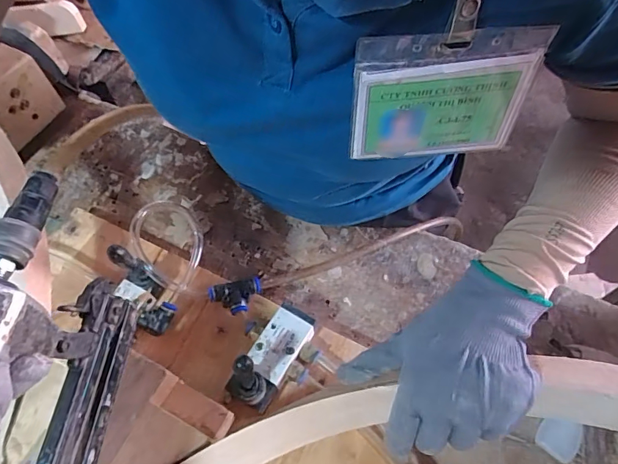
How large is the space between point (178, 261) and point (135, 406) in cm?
19.1

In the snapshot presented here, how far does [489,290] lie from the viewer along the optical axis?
302 mm

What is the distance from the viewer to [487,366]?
11.14 inches

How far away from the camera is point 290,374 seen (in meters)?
0.410

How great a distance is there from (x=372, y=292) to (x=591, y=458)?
25.8 centimetres

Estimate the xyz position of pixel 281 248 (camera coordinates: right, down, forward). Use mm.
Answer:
(-33, 21, 529)

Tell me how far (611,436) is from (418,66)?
16.48 inches

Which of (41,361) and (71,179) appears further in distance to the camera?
(71,179)

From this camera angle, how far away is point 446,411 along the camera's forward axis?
0.280m

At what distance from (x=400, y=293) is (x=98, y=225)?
0.376 m

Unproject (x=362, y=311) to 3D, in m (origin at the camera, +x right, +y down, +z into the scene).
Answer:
(0.060, 0.089, 0.485)

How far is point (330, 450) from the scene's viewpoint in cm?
39.7

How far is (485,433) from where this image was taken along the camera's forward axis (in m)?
0.284

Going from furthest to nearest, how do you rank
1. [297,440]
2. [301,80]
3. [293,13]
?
[297,440], [301,80], [293,13]

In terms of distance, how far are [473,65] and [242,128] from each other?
15.0 centimetres

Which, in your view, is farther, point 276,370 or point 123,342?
point 276,370

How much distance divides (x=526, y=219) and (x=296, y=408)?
22.5 centimetres

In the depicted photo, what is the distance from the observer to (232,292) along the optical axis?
1.490 feet

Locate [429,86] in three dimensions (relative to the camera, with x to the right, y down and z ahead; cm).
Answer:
(6.7, -8.1, 24.0)

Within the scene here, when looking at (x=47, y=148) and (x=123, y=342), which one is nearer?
(x=123, y=342)

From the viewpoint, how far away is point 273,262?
519 mm

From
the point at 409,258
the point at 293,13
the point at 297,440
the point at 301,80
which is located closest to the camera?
the point at 293,13

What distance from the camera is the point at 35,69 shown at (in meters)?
0.582
